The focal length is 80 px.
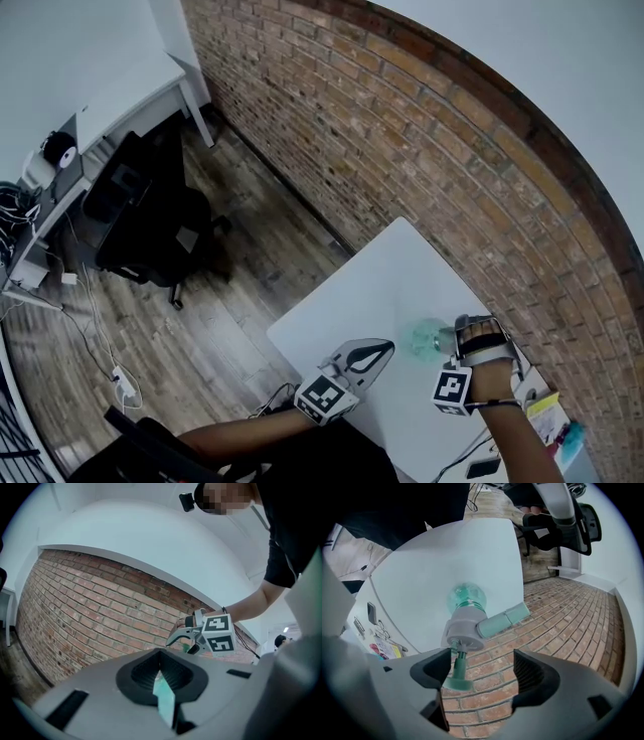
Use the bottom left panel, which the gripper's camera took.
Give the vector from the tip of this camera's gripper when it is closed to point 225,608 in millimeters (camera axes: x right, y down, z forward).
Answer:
(194, -62, 84)

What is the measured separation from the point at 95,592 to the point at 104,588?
0.245 feet

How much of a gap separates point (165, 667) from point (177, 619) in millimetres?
484

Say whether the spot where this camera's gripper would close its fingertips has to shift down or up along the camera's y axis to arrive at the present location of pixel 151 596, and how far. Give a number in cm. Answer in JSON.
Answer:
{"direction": "up", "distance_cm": 16.2}

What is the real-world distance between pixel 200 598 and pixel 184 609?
16.1 cm

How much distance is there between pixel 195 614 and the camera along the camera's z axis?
0.22m

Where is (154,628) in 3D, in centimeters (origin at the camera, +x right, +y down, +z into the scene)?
(-4.2, 11.2, 50.1)

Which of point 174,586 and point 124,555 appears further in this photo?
point 174,586

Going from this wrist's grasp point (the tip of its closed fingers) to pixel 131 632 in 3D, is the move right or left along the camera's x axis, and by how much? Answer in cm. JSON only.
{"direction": "left", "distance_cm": 19.4}

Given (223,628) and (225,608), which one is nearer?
(223,628)

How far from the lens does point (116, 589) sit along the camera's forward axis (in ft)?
1.53

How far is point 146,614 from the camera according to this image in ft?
1.64

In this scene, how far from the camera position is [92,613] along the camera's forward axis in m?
0.40

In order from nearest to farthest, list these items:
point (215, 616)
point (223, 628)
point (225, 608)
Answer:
point (223, 628) → point (215, 616) → point (225, 608)

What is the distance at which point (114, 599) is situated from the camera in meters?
0.46

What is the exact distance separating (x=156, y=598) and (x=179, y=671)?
497 millimetres

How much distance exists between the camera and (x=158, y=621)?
1.691 feet

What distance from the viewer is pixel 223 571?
0.65 meters

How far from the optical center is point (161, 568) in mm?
416

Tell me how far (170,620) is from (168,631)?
81 millimetres

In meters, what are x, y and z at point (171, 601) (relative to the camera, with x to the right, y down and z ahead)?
(0.081, -0.078, 0.565)

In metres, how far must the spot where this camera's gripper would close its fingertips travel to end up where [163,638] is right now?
0.42

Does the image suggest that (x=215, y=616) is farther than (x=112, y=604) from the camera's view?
No

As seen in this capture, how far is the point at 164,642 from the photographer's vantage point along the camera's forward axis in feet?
1.66

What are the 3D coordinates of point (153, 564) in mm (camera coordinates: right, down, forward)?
(-43, -282, 406)

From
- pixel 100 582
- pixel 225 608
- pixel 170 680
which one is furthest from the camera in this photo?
pixel 100 582

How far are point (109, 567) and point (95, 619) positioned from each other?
390mm
